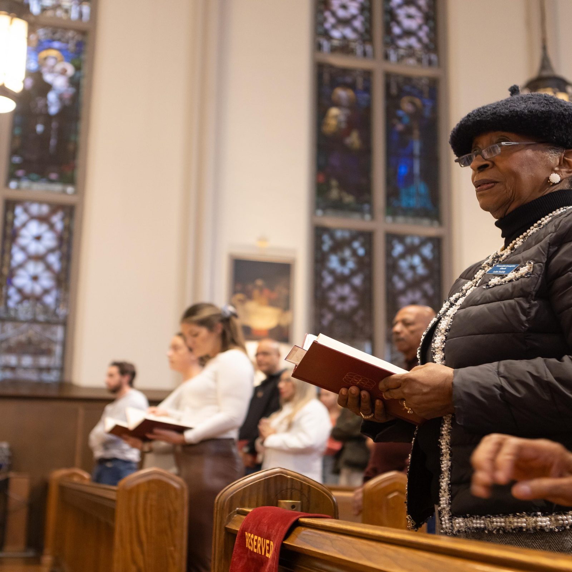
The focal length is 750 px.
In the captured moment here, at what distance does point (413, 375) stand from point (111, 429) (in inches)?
100

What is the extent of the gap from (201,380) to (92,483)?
3.99 ft

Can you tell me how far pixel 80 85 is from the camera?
8.79 metres

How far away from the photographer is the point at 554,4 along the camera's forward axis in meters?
9.70

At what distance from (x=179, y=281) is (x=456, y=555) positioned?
7.38 metres

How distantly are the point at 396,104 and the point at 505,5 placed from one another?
1945 millimetres

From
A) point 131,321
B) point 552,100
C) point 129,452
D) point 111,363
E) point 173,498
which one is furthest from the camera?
point 131,321

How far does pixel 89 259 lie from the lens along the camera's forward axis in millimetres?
8109

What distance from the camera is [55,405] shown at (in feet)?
23.4

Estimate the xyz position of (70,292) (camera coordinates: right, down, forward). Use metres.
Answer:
(-2.37, 0.07, 8.27)

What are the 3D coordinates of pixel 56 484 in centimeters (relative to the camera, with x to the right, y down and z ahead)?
(-194, 168, 633)

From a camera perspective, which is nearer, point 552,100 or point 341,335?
point 552,100

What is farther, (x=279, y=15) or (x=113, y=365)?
(x=279, y=15)

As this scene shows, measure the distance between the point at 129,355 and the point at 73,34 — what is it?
393 cm

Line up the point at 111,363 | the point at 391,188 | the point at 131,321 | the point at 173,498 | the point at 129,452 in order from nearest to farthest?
the point at 173,498, the point at 129,452, the point at 111,363, the point at 131,321, the point at 391,188

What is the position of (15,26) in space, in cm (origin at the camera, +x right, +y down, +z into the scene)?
(-162, -155, 448)

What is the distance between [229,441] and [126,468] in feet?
7.78

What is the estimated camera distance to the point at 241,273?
8.36 meters

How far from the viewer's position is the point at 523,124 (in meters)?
1.68

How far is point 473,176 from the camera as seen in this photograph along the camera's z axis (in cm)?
179

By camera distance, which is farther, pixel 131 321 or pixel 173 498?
pixel 131 321

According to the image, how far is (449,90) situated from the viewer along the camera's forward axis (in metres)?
9.70

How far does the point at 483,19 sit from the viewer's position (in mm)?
9766
